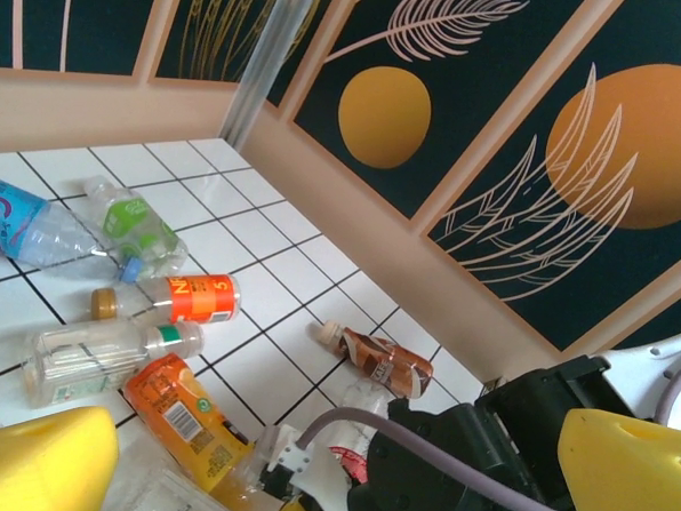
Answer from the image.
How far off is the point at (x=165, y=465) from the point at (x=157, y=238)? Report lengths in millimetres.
Around 259 millimetres, point to point.
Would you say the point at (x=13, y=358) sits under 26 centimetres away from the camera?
no
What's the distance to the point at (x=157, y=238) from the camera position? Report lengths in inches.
Estimated at 21.3 inches.
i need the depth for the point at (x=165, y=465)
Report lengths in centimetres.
Roughly 41.1 centimetres.
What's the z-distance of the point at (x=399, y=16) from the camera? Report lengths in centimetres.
About 75.9 centimetres from the camera.
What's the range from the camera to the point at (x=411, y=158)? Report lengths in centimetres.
81.6 centimetres or so.
